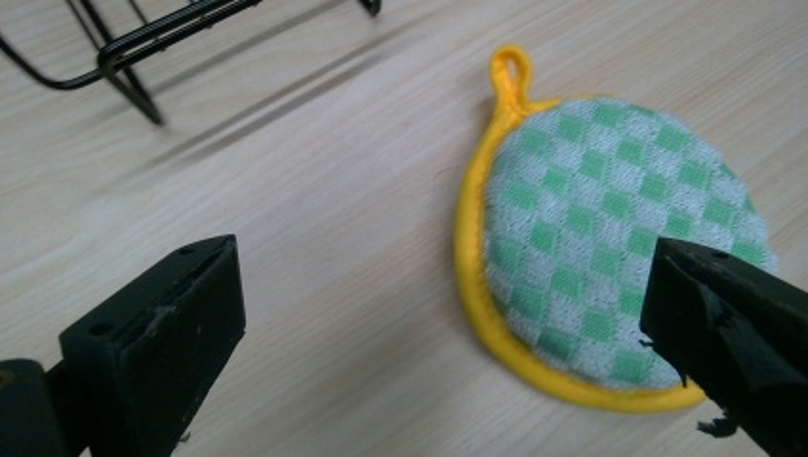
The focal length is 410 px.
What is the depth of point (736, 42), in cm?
20.8
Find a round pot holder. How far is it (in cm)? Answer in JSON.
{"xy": [595, 178], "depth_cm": 14.6}
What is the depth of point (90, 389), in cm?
5.5
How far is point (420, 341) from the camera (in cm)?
15.5
